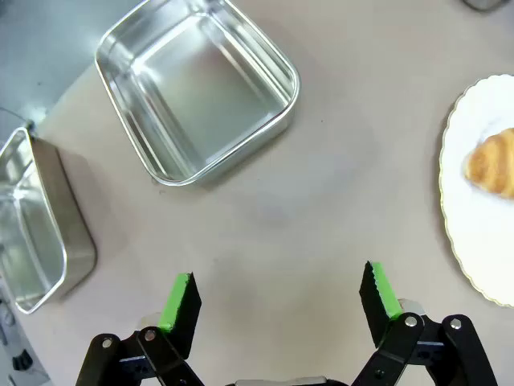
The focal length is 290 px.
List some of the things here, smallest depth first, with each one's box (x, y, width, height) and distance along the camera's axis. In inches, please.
- croissant: [465, 129, 49, 70]; 6.9 in
- white plate: [439, 75, 75, 231]; 7.8 in
- square metal container: [96, 0, 204, 186]; 10.2 in
- square metal container: [0, 128, 96, 186]; 11.1 in

